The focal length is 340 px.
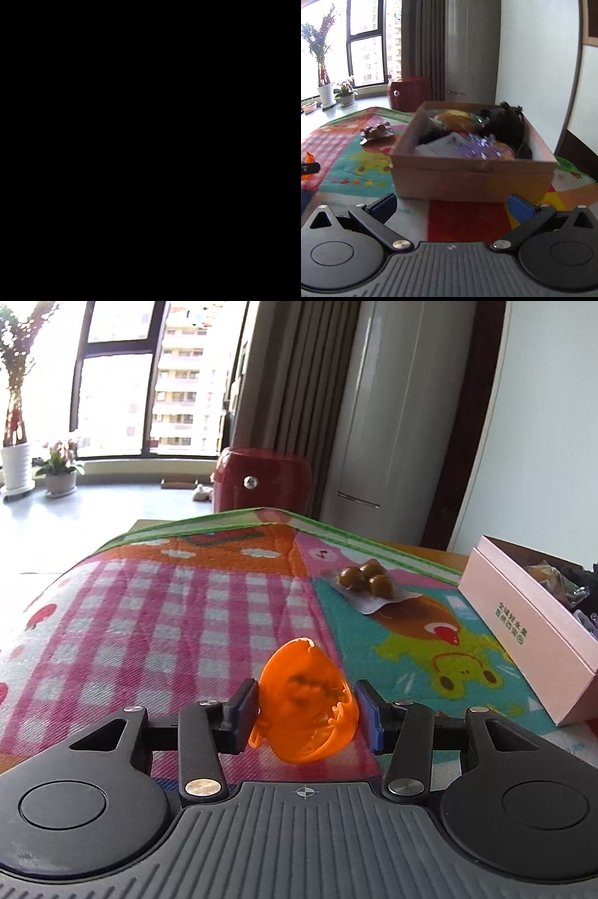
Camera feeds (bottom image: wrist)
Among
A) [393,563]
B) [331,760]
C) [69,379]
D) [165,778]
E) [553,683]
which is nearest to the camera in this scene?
[165,778]

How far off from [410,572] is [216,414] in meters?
2.639

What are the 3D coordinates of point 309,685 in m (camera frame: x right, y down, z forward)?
(0.004, 0.033, 0.130)

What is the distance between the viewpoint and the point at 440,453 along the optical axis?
879 mm

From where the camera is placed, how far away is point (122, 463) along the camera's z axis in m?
2.351

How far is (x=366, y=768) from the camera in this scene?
14.7 centimetres

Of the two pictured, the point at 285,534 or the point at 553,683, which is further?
the point at 285,534

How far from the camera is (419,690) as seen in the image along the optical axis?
0.201 m

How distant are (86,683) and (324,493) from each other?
0.963 metres

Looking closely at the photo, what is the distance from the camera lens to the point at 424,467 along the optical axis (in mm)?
876

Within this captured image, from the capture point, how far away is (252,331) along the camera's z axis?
2.609 ft

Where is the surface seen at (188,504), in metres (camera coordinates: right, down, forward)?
(-0.711, -0.613, 2.092)

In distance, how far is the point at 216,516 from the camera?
39.7 centimetres

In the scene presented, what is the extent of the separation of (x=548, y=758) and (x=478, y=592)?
274 mm

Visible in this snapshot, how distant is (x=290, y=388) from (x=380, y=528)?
51.4 centimetres

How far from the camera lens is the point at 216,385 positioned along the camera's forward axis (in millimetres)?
2286

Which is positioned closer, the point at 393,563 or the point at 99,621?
the point at 99,621

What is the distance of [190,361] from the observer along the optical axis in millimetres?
2132

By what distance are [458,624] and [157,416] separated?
2.837m

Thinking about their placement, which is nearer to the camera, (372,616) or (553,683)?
(553,683)

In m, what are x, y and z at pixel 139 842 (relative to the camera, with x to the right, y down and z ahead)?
(-0.027, 0.041, 0.043)

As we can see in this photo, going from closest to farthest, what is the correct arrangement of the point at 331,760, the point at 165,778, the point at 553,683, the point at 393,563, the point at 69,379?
the point at 165,778, the point at 331,760, the point at 553,683, the point at 393,563, the point at 69,379

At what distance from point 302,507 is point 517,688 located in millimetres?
744
